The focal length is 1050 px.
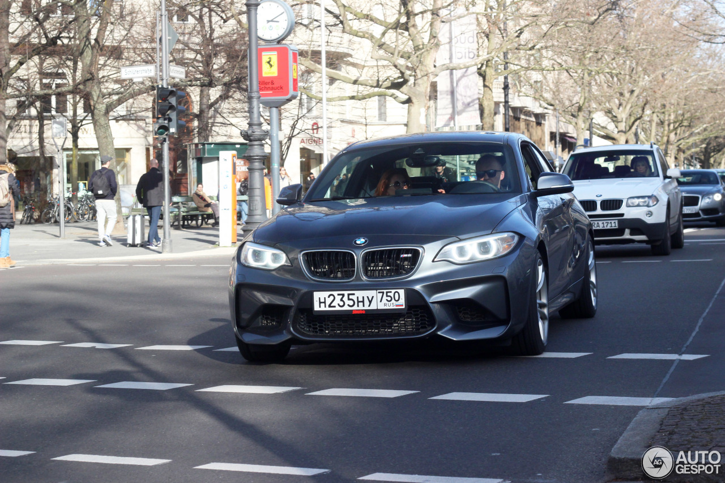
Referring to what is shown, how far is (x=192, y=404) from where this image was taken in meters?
6.22

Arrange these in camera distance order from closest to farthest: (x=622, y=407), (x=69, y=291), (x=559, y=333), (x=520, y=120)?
(x=622, y=407), (x=559, y=333), (x=69, y=291), (x=520, y=120)

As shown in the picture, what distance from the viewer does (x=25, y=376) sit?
24.6 feet

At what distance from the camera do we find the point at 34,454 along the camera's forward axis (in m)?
5.10

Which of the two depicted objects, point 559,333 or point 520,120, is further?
point 520,120

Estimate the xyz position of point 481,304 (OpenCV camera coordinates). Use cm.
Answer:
(76, 40, 670)

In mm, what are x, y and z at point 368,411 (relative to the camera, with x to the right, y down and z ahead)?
(33, 936, 5809)

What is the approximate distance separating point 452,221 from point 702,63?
200ft

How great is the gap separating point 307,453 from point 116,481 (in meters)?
0.88

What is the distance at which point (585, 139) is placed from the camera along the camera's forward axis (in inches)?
2507

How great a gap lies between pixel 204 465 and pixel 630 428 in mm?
1926

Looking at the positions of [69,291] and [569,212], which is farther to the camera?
[69,291]

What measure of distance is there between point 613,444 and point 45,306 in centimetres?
885

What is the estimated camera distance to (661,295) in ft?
36.9

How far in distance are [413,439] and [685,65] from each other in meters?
56.1

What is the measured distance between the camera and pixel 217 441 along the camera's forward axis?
5.21 metres

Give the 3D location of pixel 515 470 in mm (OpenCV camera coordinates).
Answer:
(646, 971, 4465)

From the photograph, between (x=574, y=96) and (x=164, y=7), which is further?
(x=574, y=96)

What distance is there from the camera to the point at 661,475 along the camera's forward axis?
4.08 meters

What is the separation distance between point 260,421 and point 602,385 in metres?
2.10

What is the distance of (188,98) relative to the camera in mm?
46031

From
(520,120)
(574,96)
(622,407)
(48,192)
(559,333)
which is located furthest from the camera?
(520,120)

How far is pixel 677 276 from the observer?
13.4 metres
